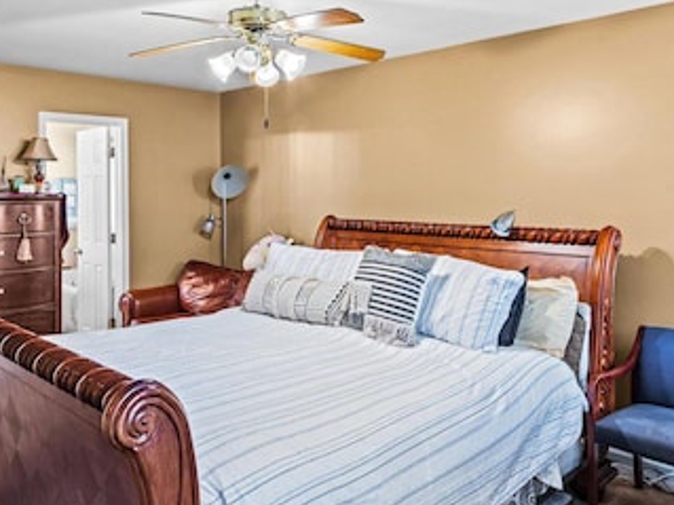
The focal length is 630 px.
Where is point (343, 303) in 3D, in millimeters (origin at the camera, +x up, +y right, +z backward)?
(-270, 30, -3575)

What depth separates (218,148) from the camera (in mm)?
6067

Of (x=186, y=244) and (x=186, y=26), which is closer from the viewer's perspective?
(x=186, y=26)

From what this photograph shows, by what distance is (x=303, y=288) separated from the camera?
376 cm

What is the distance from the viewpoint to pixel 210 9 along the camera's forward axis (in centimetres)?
324

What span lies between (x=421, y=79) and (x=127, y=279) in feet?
10.0

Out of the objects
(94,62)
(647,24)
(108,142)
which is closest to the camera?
(647,24)

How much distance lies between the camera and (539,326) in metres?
3.28

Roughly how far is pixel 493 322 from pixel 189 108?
149 inches

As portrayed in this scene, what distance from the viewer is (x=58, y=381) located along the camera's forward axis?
1.68 metres

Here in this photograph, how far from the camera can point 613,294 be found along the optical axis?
3522 millimetres

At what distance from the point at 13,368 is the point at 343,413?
1117 mm

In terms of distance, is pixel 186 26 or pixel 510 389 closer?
pixel 510 389

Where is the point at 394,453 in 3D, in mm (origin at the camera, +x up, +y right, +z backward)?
(-652, 184, -2172)

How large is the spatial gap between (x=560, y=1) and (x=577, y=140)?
0.83m

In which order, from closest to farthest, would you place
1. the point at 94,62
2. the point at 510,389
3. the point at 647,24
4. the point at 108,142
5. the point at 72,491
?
1. the point at 72,491
2. the point at 510,389
3. the point at 647,24
4. the point at 94,62
5. the point at 108,142

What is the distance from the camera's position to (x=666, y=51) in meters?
3.29

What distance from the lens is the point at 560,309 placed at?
3264 millimetres

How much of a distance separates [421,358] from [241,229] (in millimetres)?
3233

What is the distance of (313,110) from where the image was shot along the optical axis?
513 centimetres

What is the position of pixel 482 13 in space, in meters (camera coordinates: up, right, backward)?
(1.33, 0.80, -3.41)

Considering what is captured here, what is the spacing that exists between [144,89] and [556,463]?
4350mm

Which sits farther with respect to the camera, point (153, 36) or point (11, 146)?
point (11, 146)
